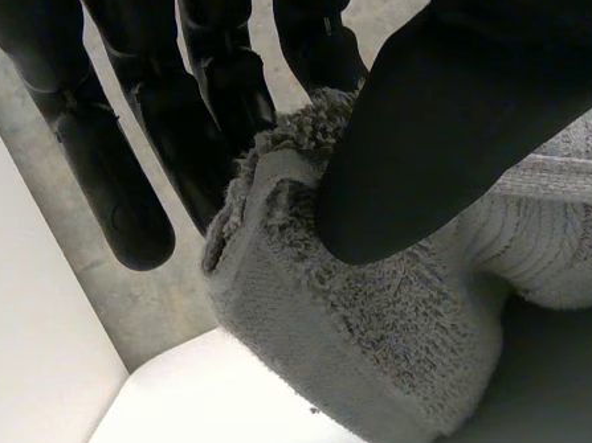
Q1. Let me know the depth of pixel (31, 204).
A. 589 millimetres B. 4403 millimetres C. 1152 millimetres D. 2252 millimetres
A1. A. 589 millimetres

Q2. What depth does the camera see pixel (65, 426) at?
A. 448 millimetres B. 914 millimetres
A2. A. 448 millimetres

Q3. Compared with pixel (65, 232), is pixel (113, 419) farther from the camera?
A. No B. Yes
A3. A. No

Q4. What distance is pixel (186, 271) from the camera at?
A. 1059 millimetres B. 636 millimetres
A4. B. 636 millimetres

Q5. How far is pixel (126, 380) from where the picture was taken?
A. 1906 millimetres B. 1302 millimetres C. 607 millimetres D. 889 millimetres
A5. C. 607 millimetres

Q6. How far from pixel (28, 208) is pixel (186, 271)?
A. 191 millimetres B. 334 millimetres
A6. A. 191 millimetres

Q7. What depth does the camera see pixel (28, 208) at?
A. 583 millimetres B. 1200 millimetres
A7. A. 583 millimetres

